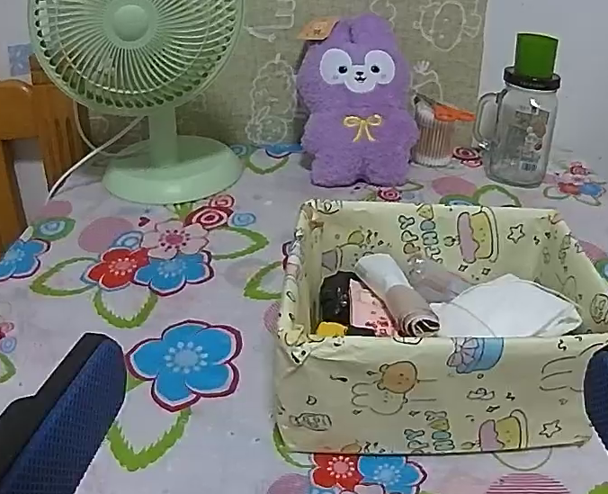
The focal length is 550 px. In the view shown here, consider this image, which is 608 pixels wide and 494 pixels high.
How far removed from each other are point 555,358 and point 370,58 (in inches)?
18.55

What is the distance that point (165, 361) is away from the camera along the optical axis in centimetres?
39.1

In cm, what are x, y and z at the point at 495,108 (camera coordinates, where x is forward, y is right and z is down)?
(67.1, 24.8, -17.7)

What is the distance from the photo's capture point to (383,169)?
63.8 cm

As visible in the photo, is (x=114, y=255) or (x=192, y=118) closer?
(x=114, y=255)

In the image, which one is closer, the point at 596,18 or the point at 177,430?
the point at 177,430

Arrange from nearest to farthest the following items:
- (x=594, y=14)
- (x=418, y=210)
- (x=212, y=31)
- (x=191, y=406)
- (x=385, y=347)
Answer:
(x=385, y=347), (x=191, y=406), (x=418, y=210), (x=212, y=31), (x=594, y=14)

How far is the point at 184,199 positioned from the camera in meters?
0.61

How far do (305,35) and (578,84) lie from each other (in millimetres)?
416

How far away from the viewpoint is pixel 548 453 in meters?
0.31

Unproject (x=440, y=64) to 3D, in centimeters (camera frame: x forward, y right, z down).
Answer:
(71.2, 18.6, -24.9)

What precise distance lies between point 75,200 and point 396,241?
1.300 feet

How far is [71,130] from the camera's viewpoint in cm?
70.7

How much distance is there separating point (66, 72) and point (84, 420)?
48.7 cm

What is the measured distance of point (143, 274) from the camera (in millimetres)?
488

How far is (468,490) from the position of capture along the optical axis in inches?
11.58

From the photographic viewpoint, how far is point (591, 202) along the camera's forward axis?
0.61 meters

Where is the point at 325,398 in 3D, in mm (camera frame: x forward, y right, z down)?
(285, 10, 80)

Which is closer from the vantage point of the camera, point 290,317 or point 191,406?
point 290,317

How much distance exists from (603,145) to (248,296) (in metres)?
0.64

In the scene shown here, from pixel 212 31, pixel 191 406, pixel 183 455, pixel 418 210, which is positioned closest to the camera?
pixel 183 455

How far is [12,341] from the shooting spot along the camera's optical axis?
398mm

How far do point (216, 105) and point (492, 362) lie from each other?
1.891 ft
